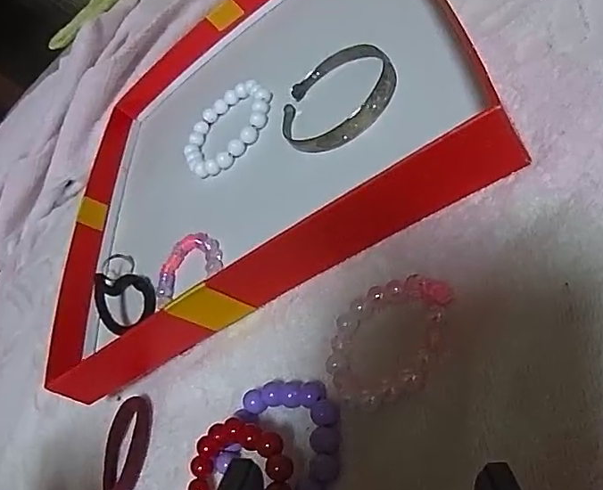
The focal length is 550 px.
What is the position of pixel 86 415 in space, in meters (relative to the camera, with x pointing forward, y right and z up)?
(0.302, -0.132, -0.098)

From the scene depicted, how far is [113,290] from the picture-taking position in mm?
317

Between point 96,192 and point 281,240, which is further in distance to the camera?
point 96,192

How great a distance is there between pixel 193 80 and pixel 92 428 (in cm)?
25.9

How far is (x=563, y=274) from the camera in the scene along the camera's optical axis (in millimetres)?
150

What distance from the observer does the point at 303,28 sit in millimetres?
327

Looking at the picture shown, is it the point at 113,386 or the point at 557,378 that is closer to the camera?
the point at 557,378

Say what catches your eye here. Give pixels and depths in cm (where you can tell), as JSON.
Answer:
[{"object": "maroon ring", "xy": [125, 445]}, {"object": "red bead bracelet", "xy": [277, 468]}, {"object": "red tray", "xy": [318, 244], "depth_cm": 20.0}, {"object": "pale pink bracelet", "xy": [390, 353]}]

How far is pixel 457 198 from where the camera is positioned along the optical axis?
0.187 m

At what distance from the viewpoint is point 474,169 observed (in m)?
0.177

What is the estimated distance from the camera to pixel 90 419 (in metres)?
0.297

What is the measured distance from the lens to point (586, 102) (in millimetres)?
175

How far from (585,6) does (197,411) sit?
0.246m

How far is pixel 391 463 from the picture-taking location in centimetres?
15.6

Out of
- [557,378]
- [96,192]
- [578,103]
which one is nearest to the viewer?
[557,378]

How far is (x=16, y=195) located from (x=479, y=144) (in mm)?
595

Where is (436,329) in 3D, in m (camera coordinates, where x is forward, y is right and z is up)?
(0.170, 0.043, -0.027)

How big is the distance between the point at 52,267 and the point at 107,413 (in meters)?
0.224
